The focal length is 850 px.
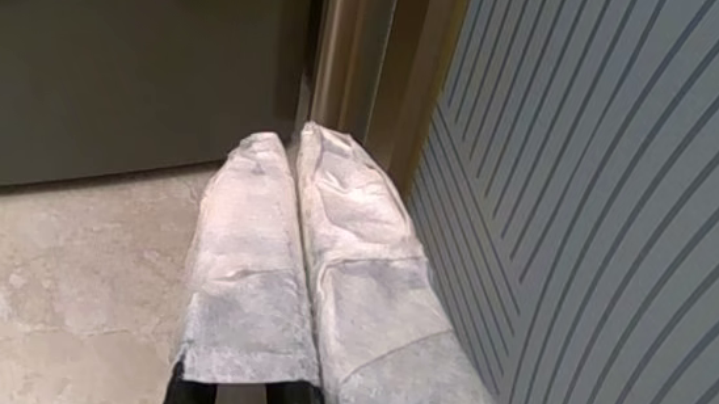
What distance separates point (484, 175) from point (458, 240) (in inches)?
2.18

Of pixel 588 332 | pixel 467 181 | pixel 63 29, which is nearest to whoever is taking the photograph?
pixel 588 332

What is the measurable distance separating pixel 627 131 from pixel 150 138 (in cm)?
68.3

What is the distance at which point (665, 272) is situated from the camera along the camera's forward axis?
26.0 cm

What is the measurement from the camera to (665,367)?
26.5cm

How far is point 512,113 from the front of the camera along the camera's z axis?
13.78 inches

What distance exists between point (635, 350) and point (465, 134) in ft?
0.48

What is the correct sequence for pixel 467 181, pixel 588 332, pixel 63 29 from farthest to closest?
pixel 63 29 > pixel 467 181 > pixel 588 332

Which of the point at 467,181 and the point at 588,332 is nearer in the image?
the point at 588,332

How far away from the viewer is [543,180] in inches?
12.95

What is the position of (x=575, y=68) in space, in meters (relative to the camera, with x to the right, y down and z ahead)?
(0.071, -0.045, 0.301)

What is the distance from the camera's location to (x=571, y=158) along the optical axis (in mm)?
309

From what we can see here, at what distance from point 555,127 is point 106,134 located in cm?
64.2

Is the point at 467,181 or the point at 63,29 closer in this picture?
the point at 467,181

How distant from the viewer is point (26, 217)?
884 millimetres

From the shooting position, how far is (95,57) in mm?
779

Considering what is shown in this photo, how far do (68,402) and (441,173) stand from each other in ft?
1.60

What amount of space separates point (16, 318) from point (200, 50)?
324 mm

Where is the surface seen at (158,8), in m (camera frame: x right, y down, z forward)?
(-0.187, -0.179, 0.762)

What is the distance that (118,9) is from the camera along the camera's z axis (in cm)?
74.8

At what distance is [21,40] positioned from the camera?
2.433 feet

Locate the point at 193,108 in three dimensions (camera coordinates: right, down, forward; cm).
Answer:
(-17.5, -9.8, 86.9)
